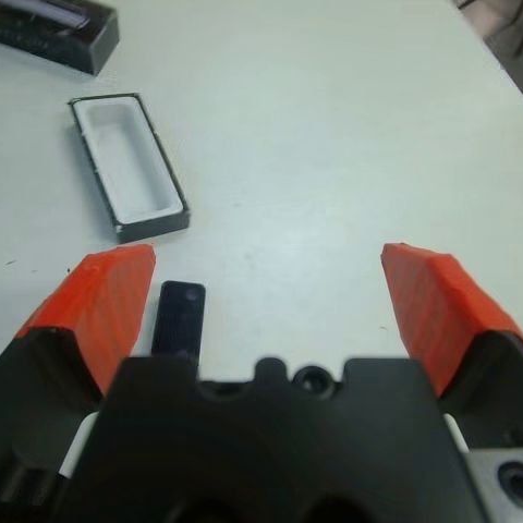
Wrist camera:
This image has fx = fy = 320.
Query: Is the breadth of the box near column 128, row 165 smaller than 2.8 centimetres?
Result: nope
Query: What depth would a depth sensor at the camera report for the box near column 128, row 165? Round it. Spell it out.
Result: twenty-four centimetres
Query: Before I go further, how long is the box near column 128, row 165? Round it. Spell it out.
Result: eleven centimetres
